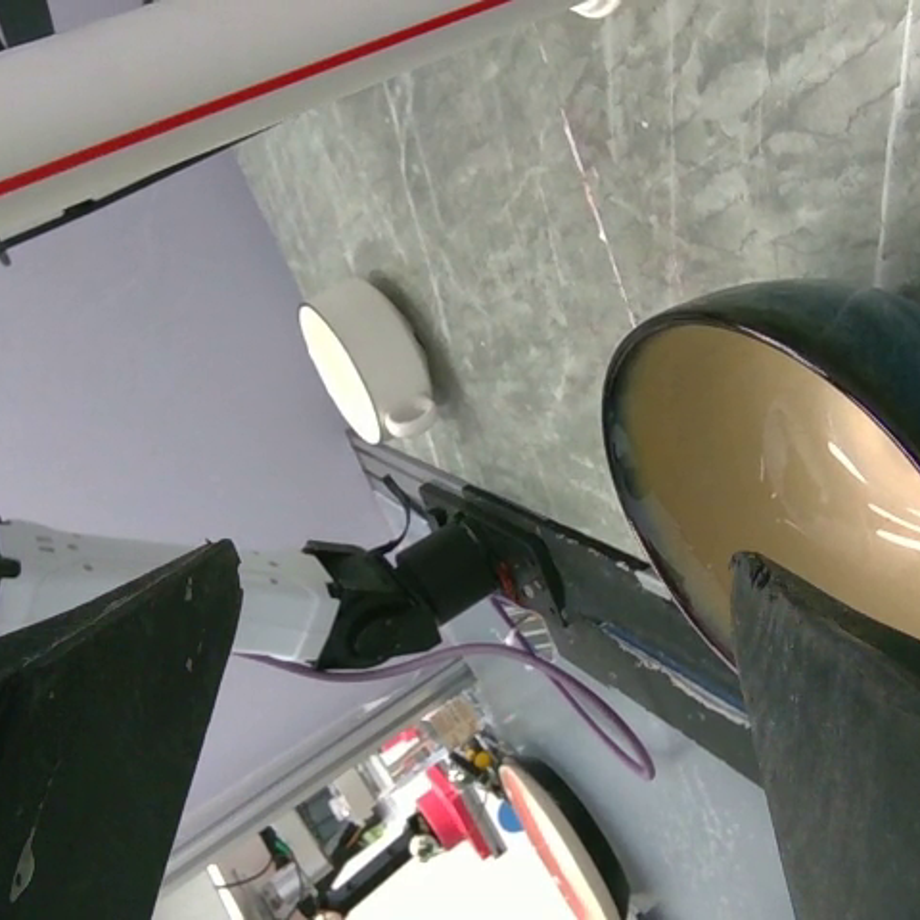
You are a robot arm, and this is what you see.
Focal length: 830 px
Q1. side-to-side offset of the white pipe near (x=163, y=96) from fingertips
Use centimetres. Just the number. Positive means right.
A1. -5.3

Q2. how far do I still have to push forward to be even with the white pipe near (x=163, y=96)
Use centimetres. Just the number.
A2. 5.3

